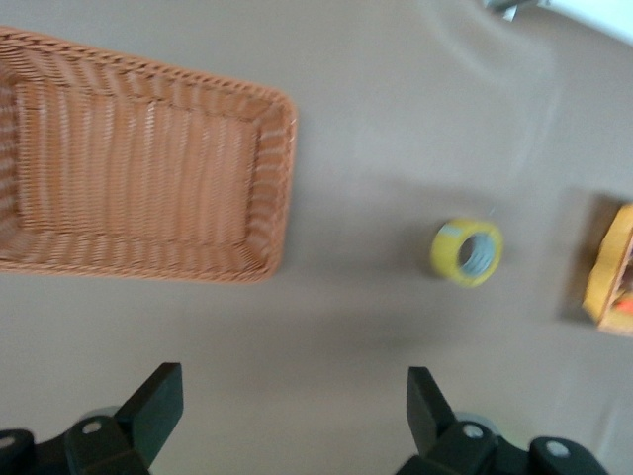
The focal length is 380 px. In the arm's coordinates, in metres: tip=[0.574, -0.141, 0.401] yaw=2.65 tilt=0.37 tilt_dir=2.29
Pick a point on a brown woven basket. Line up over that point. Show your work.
Brown woven basket: pixel (145, 168)
Where the gripper would land: (214, 230)
Gap right in the picture ≈ -0.078 m
Gap up in the picture ≈ 0.087 m
Picture right, in the arm's axes = (cos(yaw), sin(yaw)) = (cos(2.65), sin(2.65)) = (-0.882, 0.472)
Picture up, in the arm's axes = (-sin(yaw), cos(yaw)) = (-0.472, -0.882)
Move = gap right × picture right + gap up × picture up = -0.078 × (-0.882, 0.472) + 0.087 × (-0.472, -0.882) = (0.028, -0.114) m
New position = tip + move = (0.574, -0.141) + (0.028, -0.114) = (0.602, -0.255) m
Distance to move = √(0.028² + (-0.114)²) = 0.117 m
Lined up to begin with (within 0.02 m)? 0.117 ≥ 0.02, so no
